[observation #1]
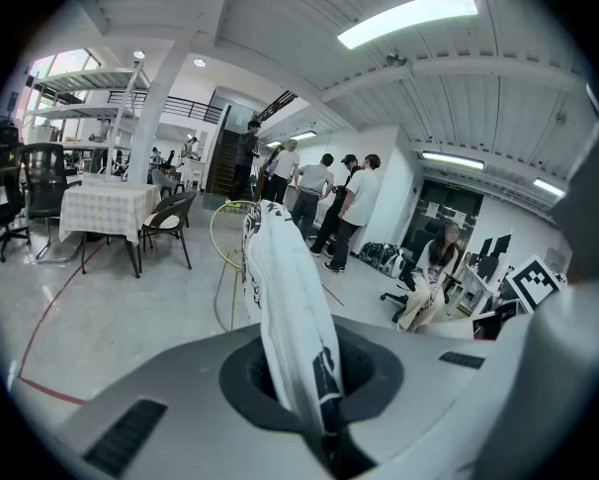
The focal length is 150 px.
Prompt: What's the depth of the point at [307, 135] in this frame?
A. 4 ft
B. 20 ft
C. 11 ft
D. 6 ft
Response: C.

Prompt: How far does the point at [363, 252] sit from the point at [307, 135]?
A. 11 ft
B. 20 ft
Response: A.

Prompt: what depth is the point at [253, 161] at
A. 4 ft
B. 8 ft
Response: B.

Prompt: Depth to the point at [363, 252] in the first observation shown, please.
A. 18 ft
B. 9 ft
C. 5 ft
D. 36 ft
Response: B.

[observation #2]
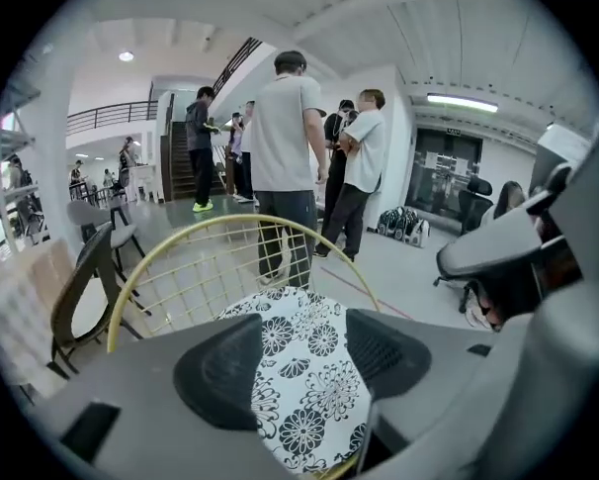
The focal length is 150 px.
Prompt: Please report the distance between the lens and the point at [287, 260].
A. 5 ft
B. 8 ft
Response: A.

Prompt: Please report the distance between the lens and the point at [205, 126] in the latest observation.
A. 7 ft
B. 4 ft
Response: B.

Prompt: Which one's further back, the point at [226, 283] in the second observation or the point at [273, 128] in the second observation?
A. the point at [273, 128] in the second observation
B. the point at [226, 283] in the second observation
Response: B.

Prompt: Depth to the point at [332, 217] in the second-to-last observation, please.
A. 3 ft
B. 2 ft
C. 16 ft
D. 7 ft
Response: D.

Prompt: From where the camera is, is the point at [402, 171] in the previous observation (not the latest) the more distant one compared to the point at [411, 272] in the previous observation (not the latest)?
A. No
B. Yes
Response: B.

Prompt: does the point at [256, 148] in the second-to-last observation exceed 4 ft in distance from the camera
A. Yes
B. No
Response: A.

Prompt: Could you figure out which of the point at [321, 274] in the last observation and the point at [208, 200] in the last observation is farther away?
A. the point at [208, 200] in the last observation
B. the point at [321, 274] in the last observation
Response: A.

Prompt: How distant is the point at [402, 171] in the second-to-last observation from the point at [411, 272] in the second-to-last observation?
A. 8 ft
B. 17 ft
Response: A.

